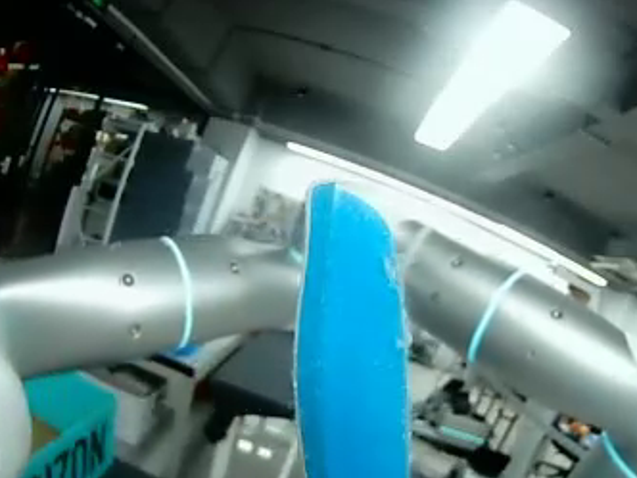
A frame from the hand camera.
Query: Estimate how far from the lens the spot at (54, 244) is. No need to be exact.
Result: 383 centimeters
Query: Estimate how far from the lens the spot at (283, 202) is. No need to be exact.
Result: 504 centimeters
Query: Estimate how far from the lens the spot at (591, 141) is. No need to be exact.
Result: 256 centimeters
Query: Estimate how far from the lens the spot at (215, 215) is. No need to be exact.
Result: 513 centimeters
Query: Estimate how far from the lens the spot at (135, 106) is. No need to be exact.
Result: 457 centimeters
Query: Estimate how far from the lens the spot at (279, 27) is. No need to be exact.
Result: 355 centimeters
